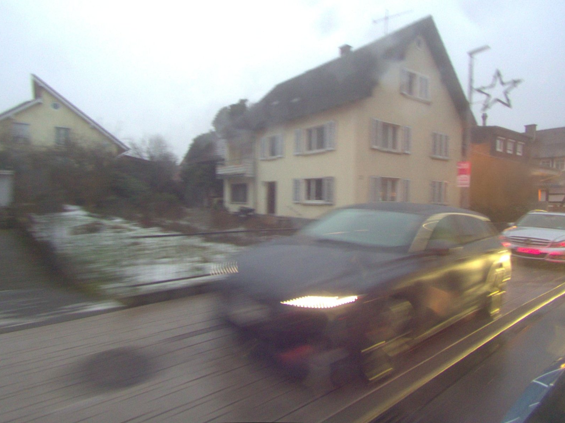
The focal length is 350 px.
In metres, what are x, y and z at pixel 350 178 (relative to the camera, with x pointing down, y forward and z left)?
(-1.36, 15.41, -2.92)

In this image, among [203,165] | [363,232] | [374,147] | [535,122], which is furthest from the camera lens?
[535,122]

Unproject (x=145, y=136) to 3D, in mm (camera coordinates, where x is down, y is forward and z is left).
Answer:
(-6644, 31478, 12604)

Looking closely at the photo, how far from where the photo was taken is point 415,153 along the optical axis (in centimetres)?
1758

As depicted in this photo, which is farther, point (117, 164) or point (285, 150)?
point (117, 164)

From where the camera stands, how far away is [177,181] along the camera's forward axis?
3227cm

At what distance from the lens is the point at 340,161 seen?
15.9 meters

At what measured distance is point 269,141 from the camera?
813 inches

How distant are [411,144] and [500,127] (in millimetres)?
9347

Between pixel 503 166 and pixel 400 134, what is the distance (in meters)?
9.22

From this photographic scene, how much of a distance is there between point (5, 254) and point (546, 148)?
39401 millimetres

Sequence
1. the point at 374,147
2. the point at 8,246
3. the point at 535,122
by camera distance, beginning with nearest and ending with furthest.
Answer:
the point at 8,246, the point at 374,147, the point at 535,122

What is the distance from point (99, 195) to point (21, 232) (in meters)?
8.62

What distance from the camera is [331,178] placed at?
1621cm

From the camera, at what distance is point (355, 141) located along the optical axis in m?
15.2

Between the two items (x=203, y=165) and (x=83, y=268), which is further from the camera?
(x=203, y=165)

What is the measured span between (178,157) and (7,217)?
64.1ft

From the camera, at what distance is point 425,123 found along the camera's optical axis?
59.4ft

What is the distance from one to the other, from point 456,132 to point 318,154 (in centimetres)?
845

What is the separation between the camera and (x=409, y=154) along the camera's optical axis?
57.0ft

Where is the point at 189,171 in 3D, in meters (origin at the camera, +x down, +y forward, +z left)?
(-3.25, 29.27, 7.87)

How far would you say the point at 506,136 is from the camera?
2369 centimetres

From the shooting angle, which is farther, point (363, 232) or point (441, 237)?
point (363, 232)
